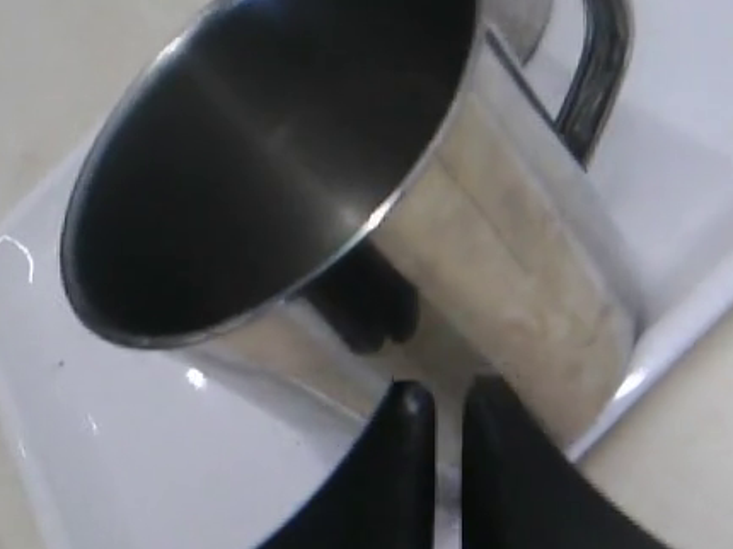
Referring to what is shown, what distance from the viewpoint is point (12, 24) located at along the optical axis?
0.381 metres

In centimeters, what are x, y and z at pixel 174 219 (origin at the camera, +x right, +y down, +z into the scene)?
(-3.6, -1.0, 16.1)

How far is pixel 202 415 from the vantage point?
23.4cm

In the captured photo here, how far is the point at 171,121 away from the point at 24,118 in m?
0.210

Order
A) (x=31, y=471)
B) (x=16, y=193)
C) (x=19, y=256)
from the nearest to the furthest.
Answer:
1. (x=31, y=471)
2. (x=19, y=256)
3. (x=16, y=193)

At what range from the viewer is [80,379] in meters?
0.262

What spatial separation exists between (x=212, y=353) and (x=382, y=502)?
0.161ft

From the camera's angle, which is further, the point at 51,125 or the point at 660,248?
the point at 51,125

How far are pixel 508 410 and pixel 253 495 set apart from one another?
0.410 ft

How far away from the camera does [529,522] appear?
7.8 centimetres

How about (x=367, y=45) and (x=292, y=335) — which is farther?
(x=367, y=45)

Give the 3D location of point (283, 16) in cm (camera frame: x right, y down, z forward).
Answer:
(-1.5, -4.9, 15.8)

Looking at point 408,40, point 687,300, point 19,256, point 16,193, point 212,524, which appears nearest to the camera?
point 408,40

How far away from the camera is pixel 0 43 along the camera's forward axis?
0.379 m

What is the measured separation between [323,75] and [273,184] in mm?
25

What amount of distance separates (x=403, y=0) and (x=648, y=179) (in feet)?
0.275

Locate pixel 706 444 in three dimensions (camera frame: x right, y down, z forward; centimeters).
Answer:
(6.9, 3.5, 17.0)

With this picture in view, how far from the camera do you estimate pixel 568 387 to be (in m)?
0.158

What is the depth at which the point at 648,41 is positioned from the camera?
0.217 metres

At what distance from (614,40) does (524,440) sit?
10.1cm

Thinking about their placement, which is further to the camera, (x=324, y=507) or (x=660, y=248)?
(x=660, y=248)

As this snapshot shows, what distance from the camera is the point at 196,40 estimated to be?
15.8 centimetres

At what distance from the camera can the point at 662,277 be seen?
18.7 centimetres
